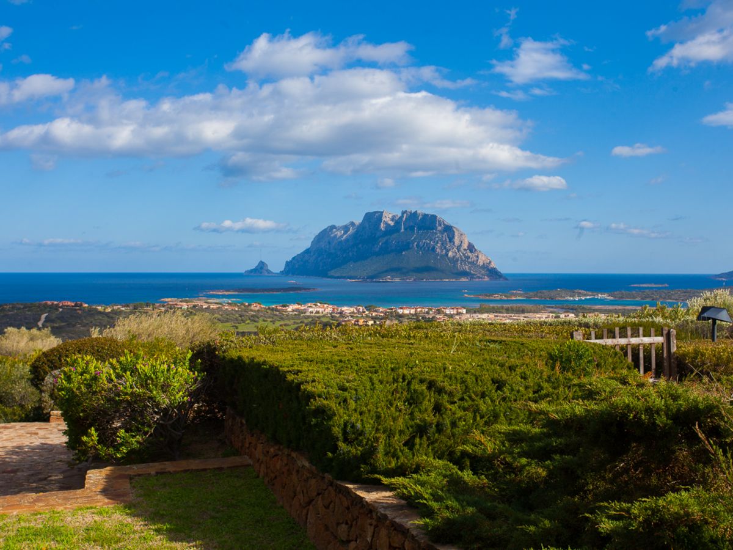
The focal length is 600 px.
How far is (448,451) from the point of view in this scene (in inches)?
183

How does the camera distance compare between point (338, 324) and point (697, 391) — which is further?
point (338, 324)

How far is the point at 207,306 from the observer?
4344cm

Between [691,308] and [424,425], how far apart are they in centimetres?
1324

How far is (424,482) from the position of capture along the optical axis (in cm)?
400

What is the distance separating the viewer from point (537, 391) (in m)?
5.64

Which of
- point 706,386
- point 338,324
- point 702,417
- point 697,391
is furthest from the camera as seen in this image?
point 338,324

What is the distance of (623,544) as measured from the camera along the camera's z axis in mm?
2542

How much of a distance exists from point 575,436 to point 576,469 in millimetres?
223

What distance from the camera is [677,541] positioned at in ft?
7.84

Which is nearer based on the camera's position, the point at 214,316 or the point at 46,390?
the point at 46,390

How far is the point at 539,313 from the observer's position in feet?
108

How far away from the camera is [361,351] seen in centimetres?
740

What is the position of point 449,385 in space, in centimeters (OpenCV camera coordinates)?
(75, 99, 537)

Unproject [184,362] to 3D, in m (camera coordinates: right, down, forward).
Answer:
(-2.61, 1.26, 8.62)

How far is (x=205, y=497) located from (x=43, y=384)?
28.8 ft

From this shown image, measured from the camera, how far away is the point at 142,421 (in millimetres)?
7982

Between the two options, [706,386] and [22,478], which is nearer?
[706,386]

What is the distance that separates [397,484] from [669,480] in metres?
1.74

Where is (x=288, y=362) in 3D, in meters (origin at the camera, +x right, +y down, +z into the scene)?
(-0.87, 0.97, 6.65)

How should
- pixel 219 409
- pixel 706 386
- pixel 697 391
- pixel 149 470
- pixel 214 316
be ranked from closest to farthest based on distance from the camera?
pixel 697 391 < pixel 706 386 < pixel 149 470 < pixel 219 409 < pixel 214 316

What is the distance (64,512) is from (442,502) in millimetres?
4235

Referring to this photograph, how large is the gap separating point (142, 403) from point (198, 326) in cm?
1276
